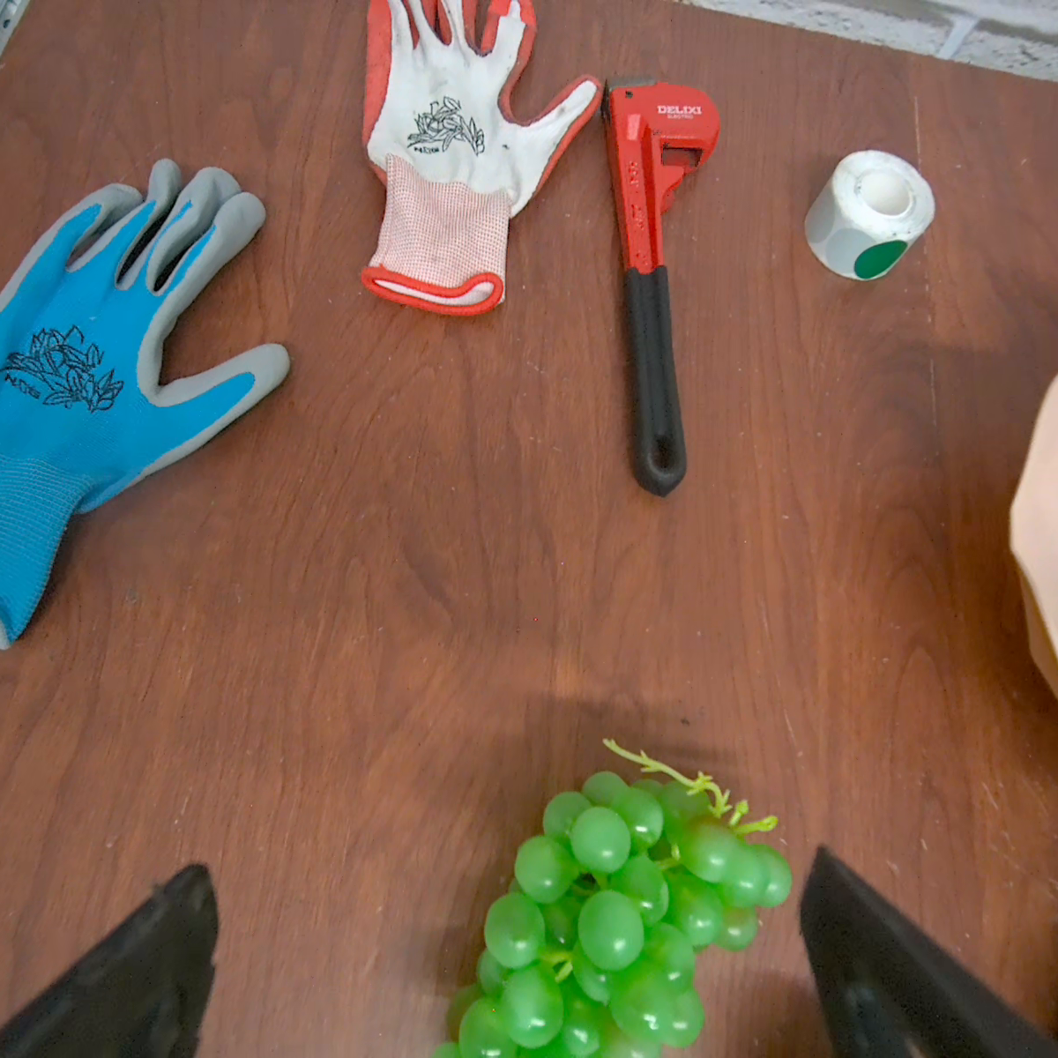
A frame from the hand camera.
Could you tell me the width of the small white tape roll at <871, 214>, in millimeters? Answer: 51 millimeters
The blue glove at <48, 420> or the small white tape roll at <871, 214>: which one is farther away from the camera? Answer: the small white tape roll
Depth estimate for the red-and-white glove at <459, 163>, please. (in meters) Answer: 0.309 meters
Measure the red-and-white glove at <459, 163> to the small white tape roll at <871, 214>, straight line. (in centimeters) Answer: 21.0 centimeters
